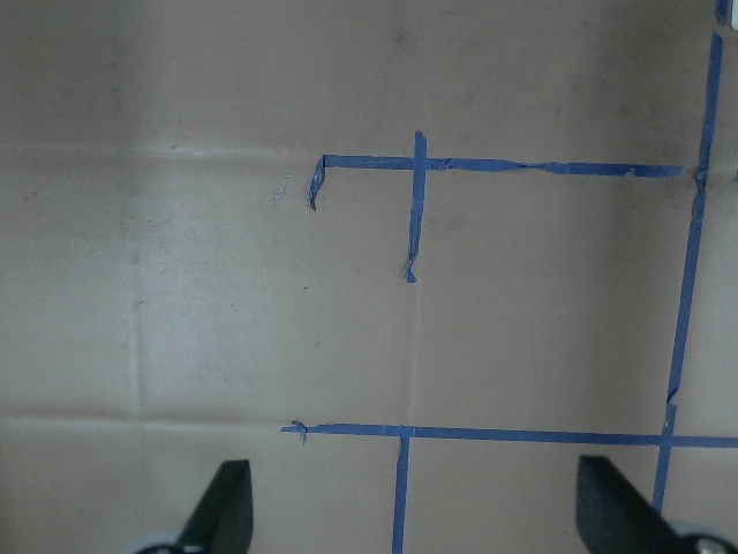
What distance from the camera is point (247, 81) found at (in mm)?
444

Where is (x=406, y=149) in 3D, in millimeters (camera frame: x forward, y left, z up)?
(452, -29, 107)

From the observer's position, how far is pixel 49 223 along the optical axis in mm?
465

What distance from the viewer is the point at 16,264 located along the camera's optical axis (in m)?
0.472

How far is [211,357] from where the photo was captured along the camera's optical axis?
0.484 m

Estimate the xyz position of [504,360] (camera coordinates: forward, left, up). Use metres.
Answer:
(0.482, -0.119, -0.075)

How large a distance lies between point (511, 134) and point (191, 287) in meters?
0.305

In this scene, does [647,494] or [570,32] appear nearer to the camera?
[570,32]

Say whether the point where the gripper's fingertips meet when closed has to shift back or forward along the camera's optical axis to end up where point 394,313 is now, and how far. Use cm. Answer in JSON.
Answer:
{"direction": "forward", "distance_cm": 31.5}

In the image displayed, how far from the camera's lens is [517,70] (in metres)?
0.440

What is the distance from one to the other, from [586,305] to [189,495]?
40.6 cm

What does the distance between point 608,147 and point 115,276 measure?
0.438 m

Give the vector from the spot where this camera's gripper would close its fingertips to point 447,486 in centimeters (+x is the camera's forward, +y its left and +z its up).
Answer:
(34.2, -6.0, -13.9)

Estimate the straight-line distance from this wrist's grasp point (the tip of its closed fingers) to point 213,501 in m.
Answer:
0.061

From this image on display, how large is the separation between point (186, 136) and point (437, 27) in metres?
0.227

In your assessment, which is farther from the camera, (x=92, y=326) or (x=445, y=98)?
(x=92, y=326)

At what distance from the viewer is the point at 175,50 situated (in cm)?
44.0

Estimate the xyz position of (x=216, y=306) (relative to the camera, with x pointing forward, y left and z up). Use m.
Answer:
(0.476, 0.138, -0.026)

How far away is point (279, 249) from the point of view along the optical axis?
1.533 ft

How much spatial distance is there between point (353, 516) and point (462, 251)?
0.271m

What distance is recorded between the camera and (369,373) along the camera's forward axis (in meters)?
0.485

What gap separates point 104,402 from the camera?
19.40 inches

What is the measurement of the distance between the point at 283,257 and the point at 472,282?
16.7 cm

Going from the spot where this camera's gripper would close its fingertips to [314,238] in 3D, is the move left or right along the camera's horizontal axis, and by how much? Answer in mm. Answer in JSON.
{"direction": "left", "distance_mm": 61}

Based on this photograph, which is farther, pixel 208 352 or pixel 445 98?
pixel 208 352
